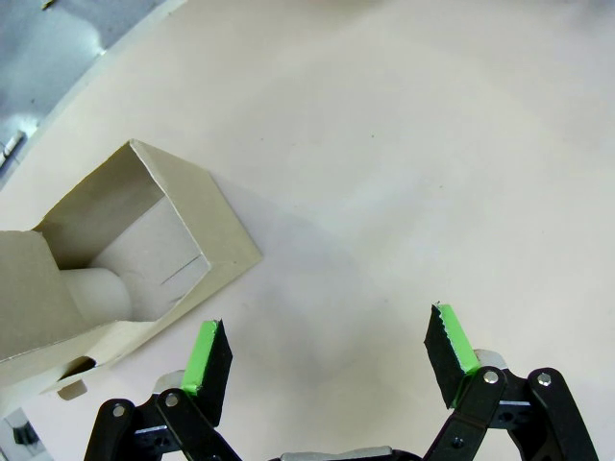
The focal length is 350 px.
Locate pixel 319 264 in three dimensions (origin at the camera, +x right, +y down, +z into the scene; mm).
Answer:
(8, 20, 235)

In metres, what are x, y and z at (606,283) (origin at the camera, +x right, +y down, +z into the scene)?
(0.239, 0.038, 0.202)

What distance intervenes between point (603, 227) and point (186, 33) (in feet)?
1.263

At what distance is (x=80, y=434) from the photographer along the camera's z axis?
10.23 inches

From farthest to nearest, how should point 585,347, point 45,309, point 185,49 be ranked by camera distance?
point 185,49 → point 585,347 → point 45,309

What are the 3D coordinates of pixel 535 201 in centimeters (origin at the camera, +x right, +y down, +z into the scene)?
(16.6, -2.5, 21.5)

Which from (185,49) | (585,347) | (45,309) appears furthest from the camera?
(185,49)

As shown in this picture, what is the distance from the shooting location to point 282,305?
23.7cm

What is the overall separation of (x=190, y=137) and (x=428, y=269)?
0.653 ft

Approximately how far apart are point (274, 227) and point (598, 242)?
253 millimetres

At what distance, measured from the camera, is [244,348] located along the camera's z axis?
24.0 cm

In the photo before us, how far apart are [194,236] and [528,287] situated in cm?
22.1

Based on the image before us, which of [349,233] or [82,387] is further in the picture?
[82,387]

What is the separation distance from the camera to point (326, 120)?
23.8cm

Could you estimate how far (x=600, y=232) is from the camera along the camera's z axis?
205 mm

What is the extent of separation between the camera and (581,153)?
0.687ft

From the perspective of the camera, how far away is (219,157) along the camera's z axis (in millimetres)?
248

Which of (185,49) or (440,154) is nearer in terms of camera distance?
(440,154)

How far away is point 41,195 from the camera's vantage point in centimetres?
27.4

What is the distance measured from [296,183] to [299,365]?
0.127 metres

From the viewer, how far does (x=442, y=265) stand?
0.732 ft

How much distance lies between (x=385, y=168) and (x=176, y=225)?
0.518 ft

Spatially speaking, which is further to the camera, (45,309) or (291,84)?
(291,84)
